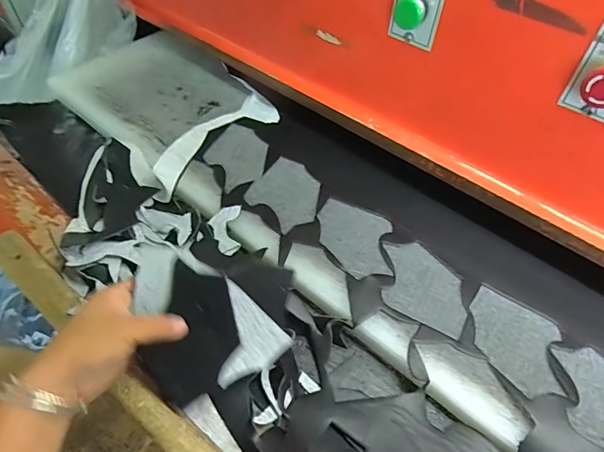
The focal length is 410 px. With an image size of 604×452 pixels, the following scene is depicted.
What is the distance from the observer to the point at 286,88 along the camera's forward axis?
0.69 metres

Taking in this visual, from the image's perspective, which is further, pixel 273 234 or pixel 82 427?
pixel 82 427

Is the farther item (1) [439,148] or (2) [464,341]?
(1) [439,148]

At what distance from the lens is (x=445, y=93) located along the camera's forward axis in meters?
0.52

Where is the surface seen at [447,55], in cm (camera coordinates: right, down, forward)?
(17.2, -20.2, 48.7)

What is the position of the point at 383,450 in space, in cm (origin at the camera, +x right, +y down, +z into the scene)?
(8.3, 22.9, 41.4)

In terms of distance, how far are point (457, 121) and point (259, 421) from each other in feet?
1.40

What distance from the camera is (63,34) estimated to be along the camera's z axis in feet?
2.54

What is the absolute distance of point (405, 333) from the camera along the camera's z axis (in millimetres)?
476

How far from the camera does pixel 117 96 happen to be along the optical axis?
2.372ft

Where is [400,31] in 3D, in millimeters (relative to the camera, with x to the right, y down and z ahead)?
(119, -235, 498)

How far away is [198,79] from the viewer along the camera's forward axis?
76.5cm

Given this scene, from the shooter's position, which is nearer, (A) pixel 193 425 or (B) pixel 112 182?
(A) pixel 193 425

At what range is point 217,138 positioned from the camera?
0.67 m

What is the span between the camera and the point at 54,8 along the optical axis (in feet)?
2.42

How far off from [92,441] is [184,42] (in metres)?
1.11

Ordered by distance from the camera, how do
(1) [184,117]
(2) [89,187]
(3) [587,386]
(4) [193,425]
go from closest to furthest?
(4) [193,425]
(3) [587,386]
(2) [89,187]
(1) [184,117]

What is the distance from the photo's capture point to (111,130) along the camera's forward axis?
901 millimetres

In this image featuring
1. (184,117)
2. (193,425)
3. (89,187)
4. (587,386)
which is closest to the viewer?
(193,425)

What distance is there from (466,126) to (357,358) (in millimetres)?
320

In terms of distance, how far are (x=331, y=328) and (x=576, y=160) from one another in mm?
334

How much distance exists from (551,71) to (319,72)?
31.2cm

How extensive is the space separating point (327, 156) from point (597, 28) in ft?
1.23
